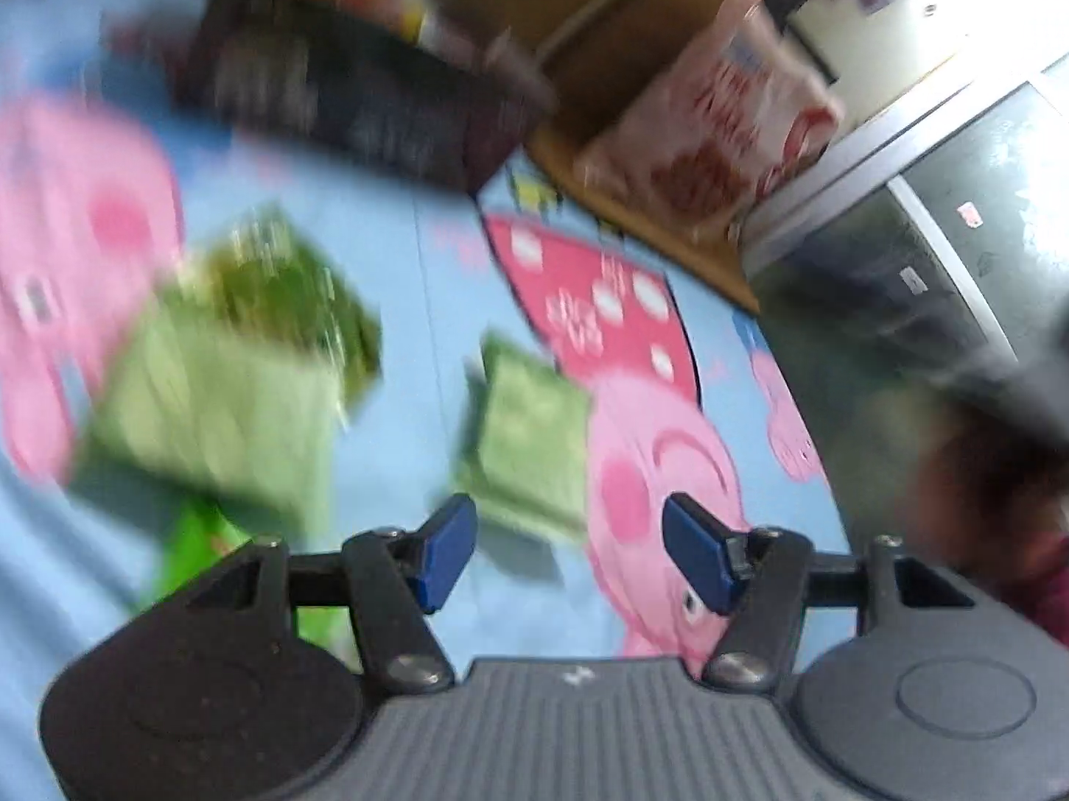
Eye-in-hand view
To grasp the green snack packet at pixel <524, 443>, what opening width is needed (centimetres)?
5.5 cm.
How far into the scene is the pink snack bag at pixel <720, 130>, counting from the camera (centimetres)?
43.5 cm.
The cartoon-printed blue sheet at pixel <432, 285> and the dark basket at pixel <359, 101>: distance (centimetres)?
10.2 cm.
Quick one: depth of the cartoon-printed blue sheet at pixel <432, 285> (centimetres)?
25.4 cm.
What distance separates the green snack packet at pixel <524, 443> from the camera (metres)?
0.224 m.
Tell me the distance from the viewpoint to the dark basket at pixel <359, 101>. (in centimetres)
22.9 cm.
